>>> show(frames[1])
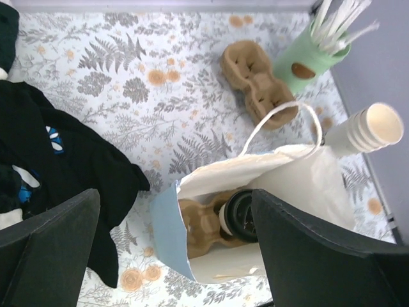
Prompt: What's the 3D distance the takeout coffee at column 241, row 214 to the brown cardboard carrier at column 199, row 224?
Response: 0.103 meters.

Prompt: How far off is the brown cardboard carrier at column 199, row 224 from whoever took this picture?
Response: 0.522 meters.

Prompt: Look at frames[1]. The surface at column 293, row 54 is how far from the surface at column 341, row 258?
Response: 0.655 meters.

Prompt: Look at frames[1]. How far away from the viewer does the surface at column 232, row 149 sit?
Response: 0.637 meters.

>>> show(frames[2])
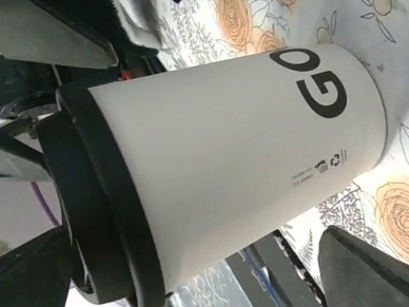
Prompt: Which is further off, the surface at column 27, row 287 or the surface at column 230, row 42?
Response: The surface at column 230, row 42.

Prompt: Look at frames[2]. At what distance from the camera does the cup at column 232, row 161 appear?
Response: 0.140 meters.

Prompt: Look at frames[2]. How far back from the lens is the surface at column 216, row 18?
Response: 0.283 meters.

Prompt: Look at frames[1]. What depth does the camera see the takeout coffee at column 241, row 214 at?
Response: 0.454 meters.

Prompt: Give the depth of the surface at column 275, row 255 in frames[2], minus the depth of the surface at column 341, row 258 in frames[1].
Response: 0.258 meters.

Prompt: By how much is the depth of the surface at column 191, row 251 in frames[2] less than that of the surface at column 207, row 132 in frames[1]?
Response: 0.492 meters.

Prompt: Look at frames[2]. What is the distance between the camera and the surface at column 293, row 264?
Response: 0.306 meters.

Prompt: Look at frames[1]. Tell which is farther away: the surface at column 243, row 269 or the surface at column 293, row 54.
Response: The surface at column 293, row 54.

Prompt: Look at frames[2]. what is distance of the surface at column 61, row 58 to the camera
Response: 0.209 meters.

